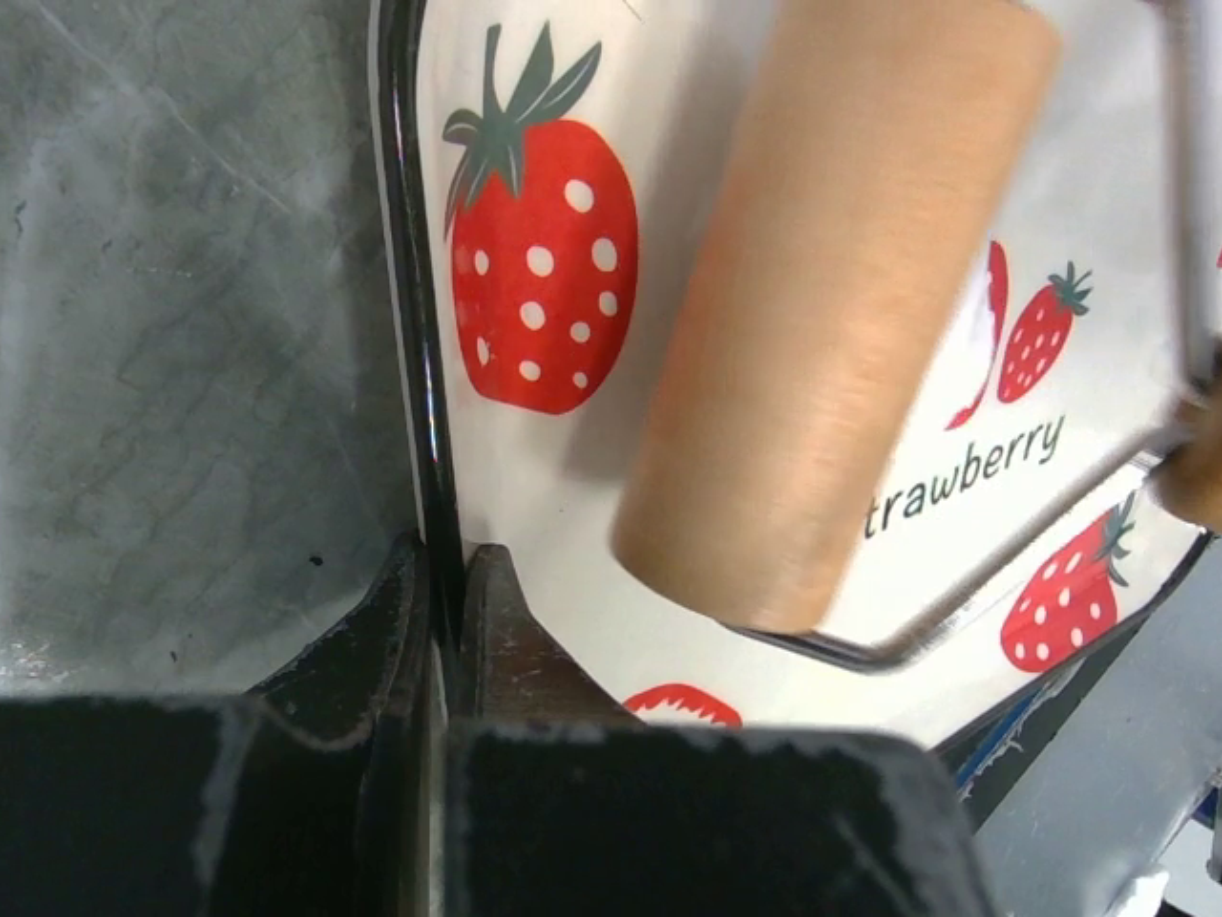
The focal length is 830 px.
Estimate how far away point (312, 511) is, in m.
0.139
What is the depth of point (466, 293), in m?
0.133
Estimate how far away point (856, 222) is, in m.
0.113
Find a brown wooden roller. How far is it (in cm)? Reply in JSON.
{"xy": [894, 100], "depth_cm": 10.7}
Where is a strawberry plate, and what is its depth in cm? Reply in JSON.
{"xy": [556, 100], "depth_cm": 12.6}
